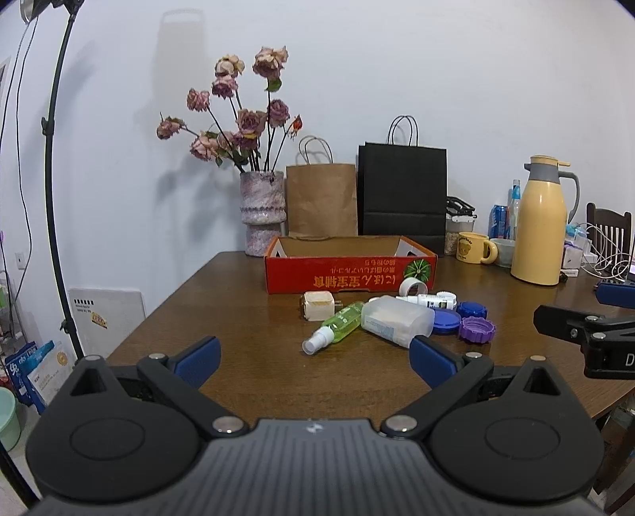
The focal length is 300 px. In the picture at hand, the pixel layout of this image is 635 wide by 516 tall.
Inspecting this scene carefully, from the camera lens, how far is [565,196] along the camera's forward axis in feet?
2.970

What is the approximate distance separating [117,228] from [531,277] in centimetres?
129.7

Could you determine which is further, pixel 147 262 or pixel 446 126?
pixel 147 262

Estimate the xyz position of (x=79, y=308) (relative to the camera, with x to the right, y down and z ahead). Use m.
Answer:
(-1.020, 0.188, 0.967)

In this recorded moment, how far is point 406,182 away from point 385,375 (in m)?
0.631

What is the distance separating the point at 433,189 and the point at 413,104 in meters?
0.306

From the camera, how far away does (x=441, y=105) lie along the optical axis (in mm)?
830

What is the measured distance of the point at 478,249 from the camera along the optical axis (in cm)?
75.3

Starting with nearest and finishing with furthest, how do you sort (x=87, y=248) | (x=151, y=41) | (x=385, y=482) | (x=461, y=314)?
(x=385, y=482)
(x=461, y=314)
(x=151, y=41)
(x=87, y=248)

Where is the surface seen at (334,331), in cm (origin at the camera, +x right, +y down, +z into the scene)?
(2.3, 8.3, 36.2)

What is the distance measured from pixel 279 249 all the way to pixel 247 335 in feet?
1.066

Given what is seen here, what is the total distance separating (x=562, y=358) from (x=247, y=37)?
45.12 inches

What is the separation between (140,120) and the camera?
2.647 ft

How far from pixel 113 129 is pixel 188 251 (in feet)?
1.815

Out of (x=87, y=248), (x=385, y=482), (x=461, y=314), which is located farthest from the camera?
(x=87, y=248)

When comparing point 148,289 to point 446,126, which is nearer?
point 446,126

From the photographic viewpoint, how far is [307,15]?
735 mm

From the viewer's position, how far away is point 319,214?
2.789 ft

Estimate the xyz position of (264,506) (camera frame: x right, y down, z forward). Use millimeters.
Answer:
(-8, 40, 36)

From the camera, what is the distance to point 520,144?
2.828 ft

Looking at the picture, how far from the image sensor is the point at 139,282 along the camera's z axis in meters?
0.959

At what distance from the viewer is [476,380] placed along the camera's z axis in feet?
0.246
